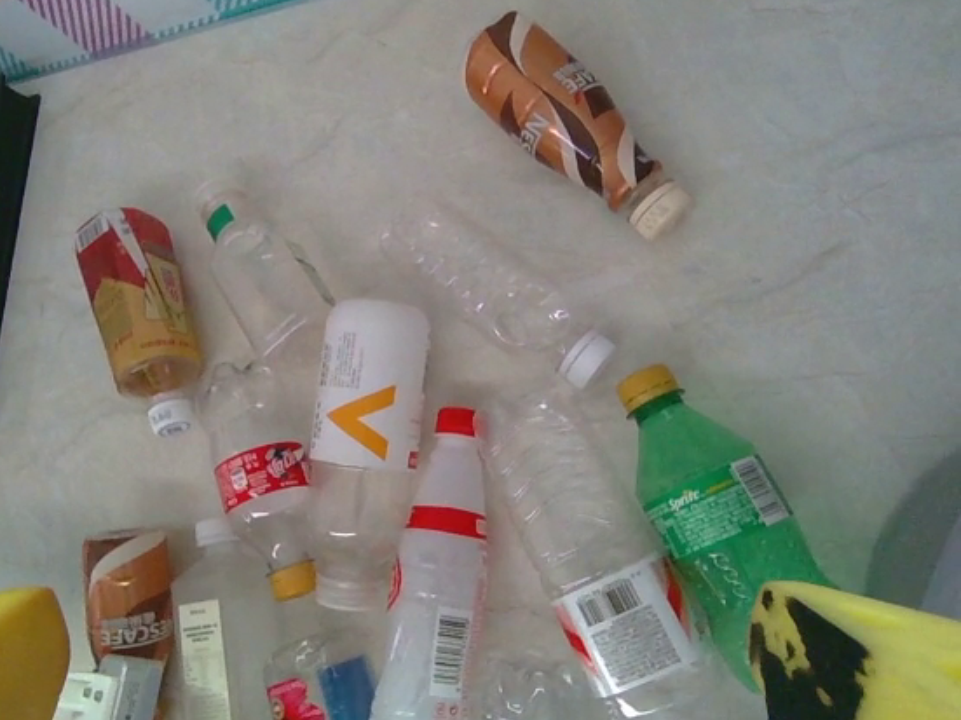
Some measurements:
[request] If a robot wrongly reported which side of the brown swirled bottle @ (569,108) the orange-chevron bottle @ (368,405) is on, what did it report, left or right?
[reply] right
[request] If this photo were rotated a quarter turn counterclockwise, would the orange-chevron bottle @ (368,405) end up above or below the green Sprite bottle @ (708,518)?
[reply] below
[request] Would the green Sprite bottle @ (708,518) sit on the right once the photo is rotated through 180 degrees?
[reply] no
